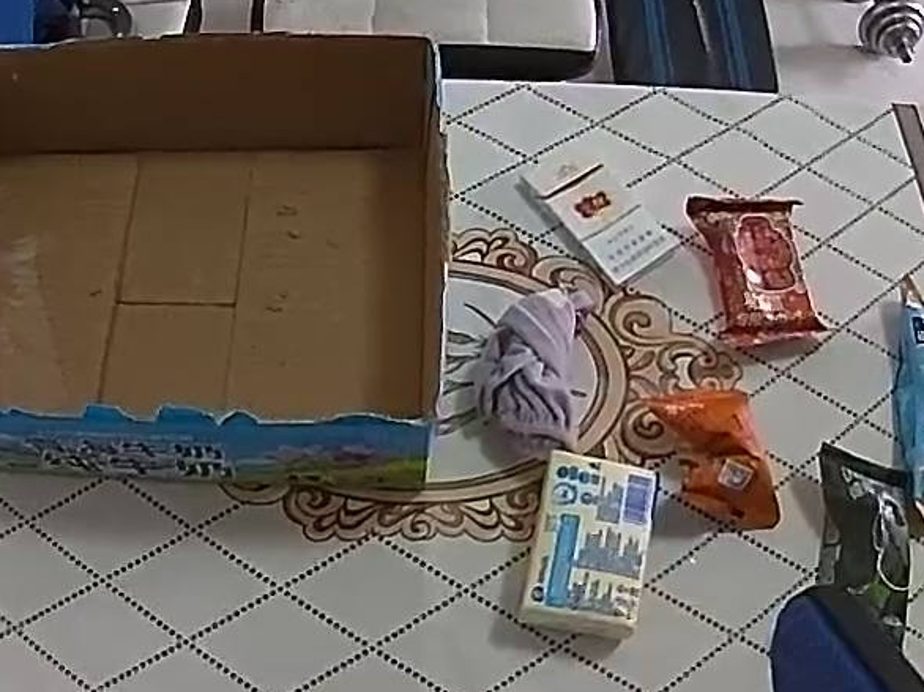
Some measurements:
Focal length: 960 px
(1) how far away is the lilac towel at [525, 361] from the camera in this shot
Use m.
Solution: 0.531 meters
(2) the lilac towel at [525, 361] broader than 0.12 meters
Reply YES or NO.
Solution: NO
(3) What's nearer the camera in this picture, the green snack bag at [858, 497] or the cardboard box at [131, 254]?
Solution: the green snack bag
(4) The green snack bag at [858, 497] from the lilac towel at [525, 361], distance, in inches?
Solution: 8.3 inches
